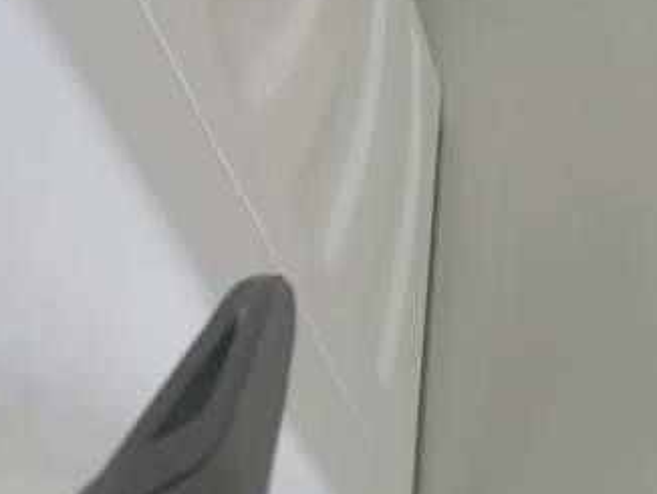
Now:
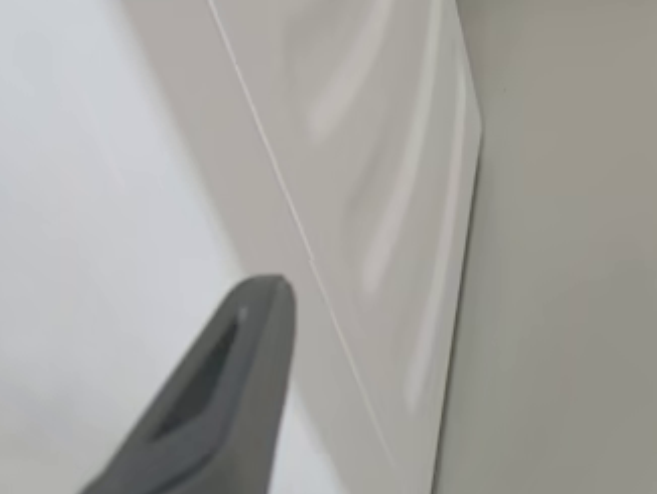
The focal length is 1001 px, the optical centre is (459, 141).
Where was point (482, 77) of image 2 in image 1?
[440, 39]
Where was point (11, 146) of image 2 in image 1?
out of view
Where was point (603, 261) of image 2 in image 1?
[576, 214]
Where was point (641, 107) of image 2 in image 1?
[604, 56]
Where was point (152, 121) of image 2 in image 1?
[62, 90]
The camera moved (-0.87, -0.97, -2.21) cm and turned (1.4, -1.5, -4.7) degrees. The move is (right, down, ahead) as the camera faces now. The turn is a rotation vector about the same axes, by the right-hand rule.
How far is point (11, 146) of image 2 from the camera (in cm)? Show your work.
In image 1: out of view, so can't triangulate
Depth ≈ 30.8 cm
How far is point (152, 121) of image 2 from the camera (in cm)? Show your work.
In image 1: (62, 90)
Lens distortion: small
Without the rotation = (62, 90) rotated by (-1.4, 1.5, 4.7) degrees = (97, 84)
Parallax in x = 97 - 152 = -55 px
Pixels from centre = 97 - 459 = -362 px
Depth = (focal length × move right - pixels from centre × move ahead) / parallax = (1001 × (-0.87) - (-362) × (-2.21)) / (-55) = (-870.87 - 800.02) / (-55) = -1670.89 / (-55) = 30.4 cm
